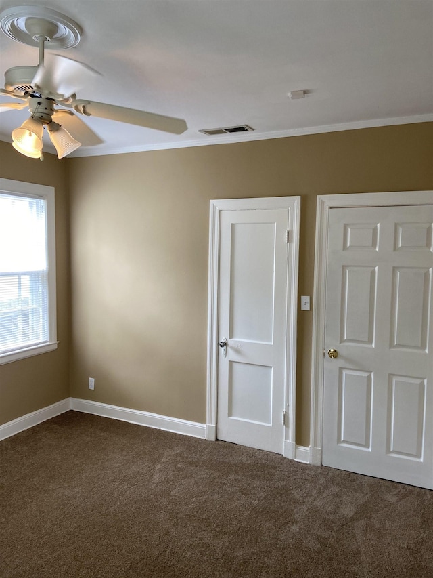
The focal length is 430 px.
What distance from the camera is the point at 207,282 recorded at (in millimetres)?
3701

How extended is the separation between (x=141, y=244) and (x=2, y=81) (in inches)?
71.7

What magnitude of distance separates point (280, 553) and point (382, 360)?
147 cm

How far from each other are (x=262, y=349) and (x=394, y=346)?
3.28 ft

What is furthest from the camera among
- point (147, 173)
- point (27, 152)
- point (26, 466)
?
point (147, 173)

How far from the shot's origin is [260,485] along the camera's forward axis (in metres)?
3.05

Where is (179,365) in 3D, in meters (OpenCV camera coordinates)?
(-0.33, 0.69, 3.88)

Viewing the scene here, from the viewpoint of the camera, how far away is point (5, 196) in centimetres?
363

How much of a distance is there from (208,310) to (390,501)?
76.2 inches

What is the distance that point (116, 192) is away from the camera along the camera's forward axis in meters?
4.04

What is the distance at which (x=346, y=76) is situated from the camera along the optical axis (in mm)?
2229

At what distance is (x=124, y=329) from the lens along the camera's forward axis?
13.5 ft

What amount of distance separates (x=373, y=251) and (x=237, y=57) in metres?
1.69

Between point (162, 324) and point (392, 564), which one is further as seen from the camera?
point (162, 324)

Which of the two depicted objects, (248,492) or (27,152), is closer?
(27,152)

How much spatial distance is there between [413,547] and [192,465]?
1.58 meters

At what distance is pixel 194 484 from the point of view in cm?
306

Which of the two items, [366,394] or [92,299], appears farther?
[92,299]

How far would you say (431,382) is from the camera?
2.99 m

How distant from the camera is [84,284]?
430 cm

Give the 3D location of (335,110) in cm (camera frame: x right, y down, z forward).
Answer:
(77, -116, 277)

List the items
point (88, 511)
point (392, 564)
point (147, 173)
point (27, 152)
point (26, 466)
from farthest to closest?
point (147, 173), point (26, 466), point (88, 511), point (392, 564), point (27, 152)

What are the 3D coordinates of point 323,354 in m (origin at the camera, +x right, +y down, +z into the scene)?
(0.82, 0.50, 3.29)
